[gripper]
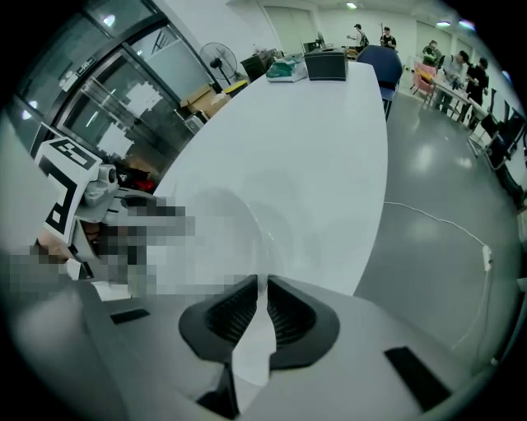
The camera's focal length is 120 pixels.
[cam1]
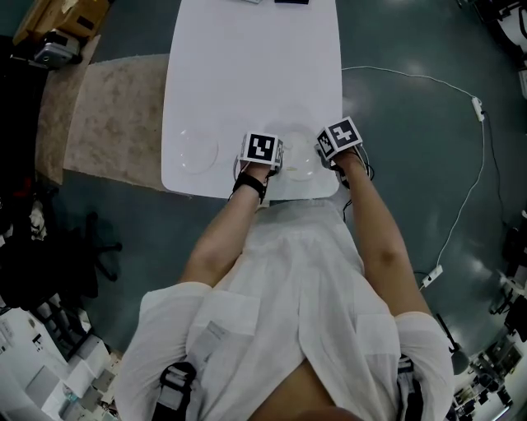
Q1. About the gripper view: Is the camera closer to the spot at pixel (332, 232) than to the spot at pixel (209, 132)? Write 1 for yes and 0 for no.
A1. 1

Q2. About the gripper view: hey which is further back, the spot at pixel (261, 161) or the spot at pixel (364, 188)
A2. In terms of distance to the camera, between the spot at pixel (261, 161) and the spot at pixel (364, 188) the larger belongs to the spot at pixel (261, 161).

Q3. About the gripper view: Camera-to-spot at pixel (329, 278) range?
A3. The camera is separated from the spot at pixel (329, 278) by 11.0 cm.

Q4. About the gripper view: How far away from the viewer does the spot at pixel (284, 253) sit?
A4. The distance from the camera to the spot at pixel (284, 253) is 13.8 cm.

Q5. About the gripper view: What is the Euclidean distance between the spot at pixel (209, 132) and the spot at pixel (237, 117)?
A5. The segment joining the spot at pixel (209, 132) and the spot at pixel (237, 117) has a length of 11.3 cm.

